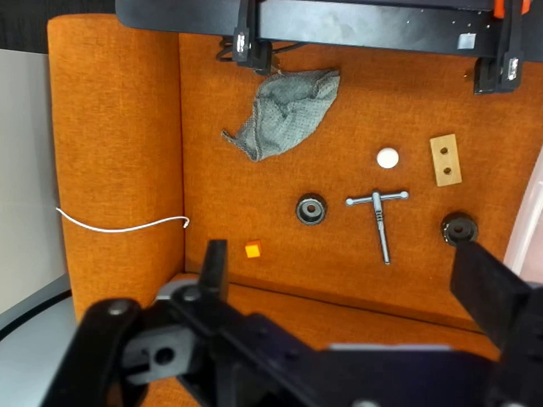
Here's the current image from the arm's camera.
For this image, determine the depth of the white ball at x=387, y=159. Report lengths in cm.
The camera is 74.1 cm from the white ball at x=387, y=159.
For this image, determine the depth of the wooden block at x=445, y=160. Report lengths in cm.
The camera is 73.4 cm from the wooden block at x=445, y=160.
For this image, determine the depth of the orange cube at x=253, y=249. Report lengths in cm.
The camera is 88.3 cm from the orange cube at x=253, y=249.
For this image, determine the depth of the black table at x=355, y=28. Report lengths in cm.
The camera is 42.5 cm from the black table at x=355, y=28.
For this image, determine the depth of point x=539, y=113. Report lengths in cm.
The camera is 69.1 cm from point x=539, y=113.
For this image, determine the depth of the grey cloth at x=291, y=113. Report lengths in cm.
The camera is 75.1 cm from the grey cloth at x=291, y=113.
